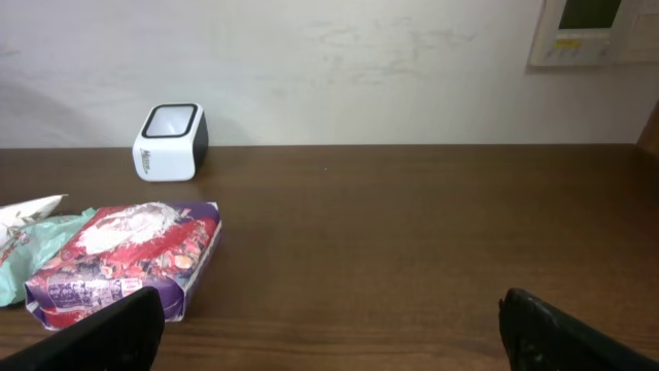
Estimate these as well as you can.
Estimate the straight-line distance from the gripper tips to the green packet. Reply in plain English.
370 millimeters.
